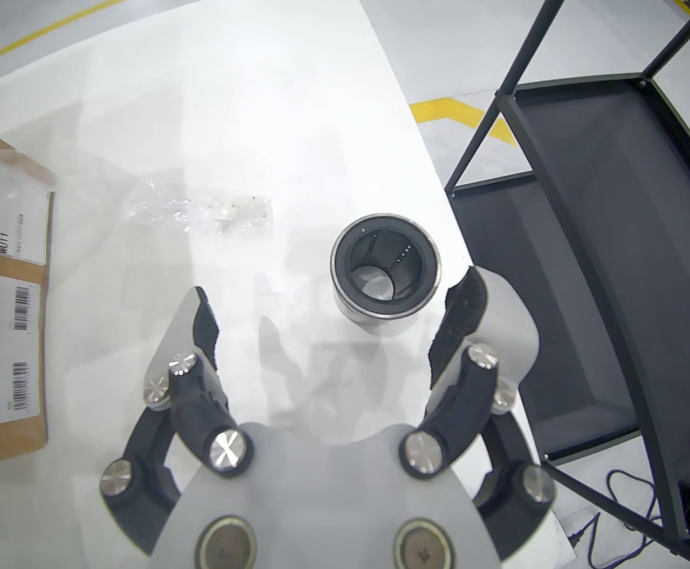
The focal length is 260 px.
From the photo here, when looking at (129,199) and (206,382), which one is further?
(129,199)

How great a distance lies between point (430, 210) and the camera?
0.643ft

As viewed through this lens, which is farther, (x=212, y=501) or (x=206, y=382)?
(x=206, y=382)

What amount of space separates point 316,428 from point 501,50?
1.544 m

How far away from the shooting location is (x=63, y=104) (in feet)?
0.802

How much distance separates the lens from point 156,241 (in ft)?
0.664

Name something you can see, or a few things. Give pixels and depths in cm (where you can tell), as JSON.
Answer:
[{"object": "short metal sleeve bearing", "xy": [386, 275], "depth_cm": 18.6}, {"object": "white table", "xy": [301, 109], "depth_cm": 22.4}, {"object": "crumpled clear plastic bag", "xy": [200, 210]}]

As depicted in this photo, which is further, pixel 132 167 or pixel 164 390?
pixel 132 167

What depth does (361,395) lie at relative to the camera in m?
0.171

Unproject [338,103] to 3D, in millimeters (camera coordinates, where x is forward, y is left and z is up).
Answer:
(223, -2, 152)

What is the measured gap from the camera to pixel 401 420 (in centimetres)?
16.7

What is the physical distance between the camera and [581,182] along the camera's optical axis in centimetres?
41.4

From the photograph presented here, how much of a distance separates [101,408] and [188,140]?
22.6 cm

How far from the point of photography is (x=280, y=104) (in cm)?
22.6

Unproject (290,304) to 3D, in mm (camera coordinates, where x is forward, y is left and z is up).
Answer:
(187, 33, -21)

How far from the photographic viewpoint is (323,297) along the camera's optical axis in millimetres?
186

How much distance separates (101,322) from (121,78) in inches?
9.97

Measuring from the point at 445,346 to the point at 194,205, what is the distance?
0.211 meters
